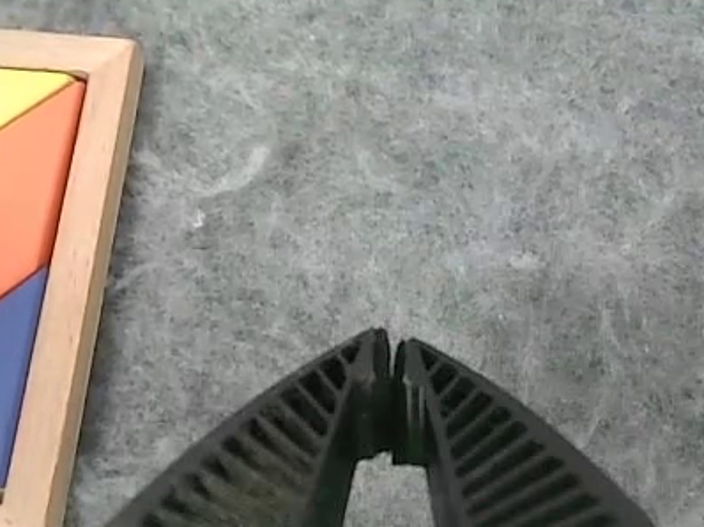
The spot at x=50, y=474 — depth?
Close to 18.3 centimeters.
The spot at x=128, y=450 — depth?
Close to 19.1 centimeters.
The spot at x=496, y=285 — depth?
Close to 19.7 centimeters.
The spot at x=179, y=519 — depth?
Close to 9.4 centimeters.
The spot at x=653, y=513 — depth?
Close to 18.0 centimeters.
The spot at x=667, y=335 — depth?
Close to 19.1 centimeters.
